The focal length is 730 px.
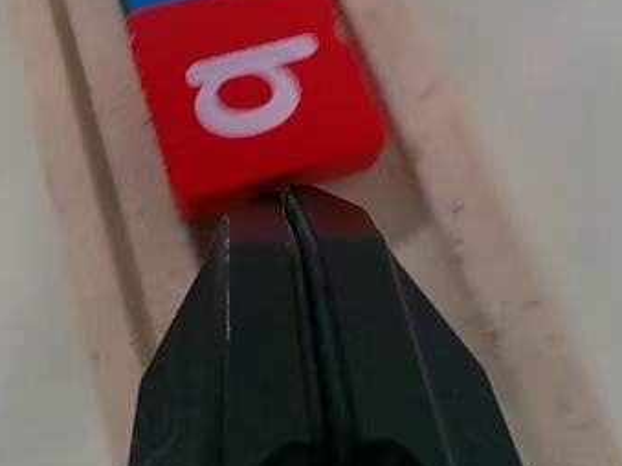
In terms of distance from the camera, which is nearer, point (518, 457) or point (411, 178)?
point (518, 457)

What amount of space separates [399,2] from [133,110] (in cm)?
4.4

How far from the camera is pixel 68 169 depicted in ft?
0.34

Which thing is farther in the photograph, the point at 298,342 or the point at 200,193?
the point at 200,193

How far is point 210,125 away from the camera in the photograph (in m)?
0.10

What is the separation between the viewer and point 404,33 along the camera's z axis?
0.11 m

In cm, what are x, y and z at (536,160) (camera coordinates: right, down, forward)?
(3.3, -1.1, 10.9)

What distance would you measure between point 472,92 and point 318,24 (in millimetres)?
29

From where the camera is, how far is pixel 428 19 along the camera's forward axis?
0.12 meters

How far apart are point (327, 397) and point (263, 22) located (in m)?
0.06

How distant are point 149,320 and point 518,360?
49 millimetres

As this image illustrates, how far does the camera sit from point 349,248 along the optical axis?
80 mm

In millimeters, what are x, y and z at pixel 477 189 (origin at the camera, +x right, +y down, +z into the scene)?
(23, -6, 103)

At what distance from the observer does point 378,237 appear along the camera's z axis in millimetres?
87

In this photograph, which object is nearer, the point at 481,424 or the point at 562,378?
the point at 481,424

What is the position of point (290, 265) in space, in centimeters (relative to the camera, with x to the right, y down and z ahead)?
(-0.2, 0.3, 7.7)

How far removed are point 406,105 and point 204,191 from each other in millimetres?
31

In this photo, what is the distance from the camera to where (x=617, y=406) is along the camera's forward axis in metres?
0.10

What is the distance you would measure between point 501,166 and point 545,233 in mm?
12

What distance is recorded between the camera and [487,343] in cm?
9.9

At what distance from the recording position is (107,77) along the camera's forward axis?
108 millimetres
